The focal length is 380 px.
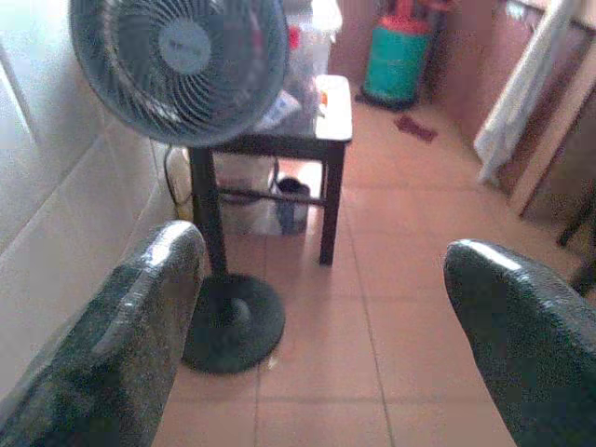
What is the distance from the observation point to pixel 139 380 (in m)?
0.06

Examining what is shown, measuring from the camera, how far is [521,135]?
131.7 centimetres

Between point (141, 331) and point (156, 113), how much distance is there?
45.2 centimetres

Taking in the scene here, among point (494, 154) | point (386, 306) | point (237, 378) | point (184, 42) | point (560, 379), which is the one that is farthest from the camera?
point (494, 154)

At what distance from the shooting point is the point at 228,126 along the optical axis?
47.9cm

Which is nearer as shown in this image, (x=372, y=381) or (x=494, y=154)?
(x=372, y=381)

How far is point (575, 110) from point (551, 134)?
0.335 feet

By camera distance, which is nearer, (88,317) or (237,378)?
(88,317)

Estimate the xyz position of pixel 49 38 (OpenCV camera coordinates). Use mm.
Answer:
(-321, -236, 485)

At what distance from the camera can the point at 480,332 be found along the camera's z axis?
3.36 inches

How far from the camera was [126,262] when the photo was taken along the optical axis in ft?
0.25

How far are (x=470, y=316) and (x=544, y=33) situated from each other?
1.37 m

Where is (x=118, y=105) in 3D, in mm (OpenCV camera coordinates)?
(-215, -138, 448)

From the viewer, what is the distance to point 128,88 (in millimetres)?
448

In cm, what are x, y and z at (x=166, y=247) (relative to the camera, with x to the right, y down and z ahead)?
(-2.9, 0.5, 8.1)

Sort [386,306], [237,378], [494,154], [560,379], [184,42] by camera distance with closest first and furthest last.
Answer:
[560,379] < [184,42] < [237,378] < [386,306] < [494,154]

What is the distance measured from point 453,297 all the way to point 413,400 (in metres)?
0.83

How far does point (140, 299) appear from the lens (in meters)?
0.07

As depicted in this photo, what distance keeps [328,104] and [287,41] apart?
1.642ft

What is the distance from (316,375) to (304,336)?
96mm

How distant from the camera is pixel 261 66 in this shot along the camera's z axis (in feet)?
1.49

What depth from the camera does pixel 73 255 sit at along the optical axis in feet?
1.78

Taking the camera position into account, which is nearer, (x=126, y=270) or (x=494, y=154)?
(x=126, y=270)
